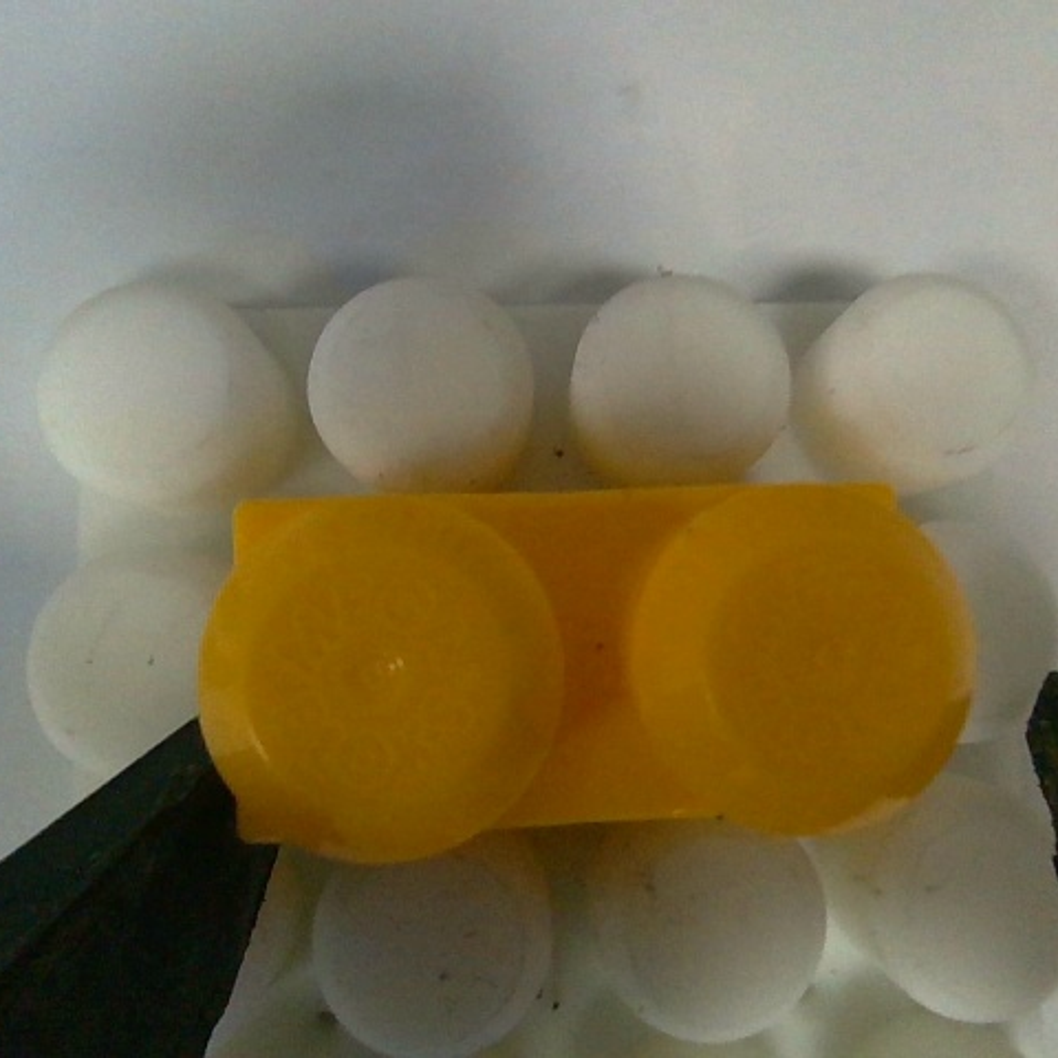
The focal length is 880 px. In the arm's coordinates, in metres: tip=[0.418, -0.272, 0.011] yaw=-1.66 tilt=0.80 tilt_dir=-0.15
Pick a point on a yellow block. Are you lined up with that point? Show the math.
Yellow block: pixel (580, 673)
Going straight down, the gripper lands at: (656, 701)
Gap right in the image ~ -0.011 m
Gap up in the image ~ 0.000 m
Image right, in the arm's axes = (cos(yaw), sin(yaw)) = (cos(-1.66), sin(-1.66)) = (-0.089, -0.996)
Image up, in the arm's axes = (-sin(yaw), cos(yaw)) = (0.996, -0.089)
Move = gap right * image right + gap up * image up = -0.011 * (-0.089, -0.996) + 0.000 * (0.996, -0.089) = (0.001, 0.011) m
New position = tip + move = (0.418, -0.272) + (0.001, 0.011) = (0.419, -0.261) m
Length of the move = sqrt(0.001**2 + 0.011**2) = 0.011 m
Lined up (within 0.02 m)? 0.011 < 0.02, so yes
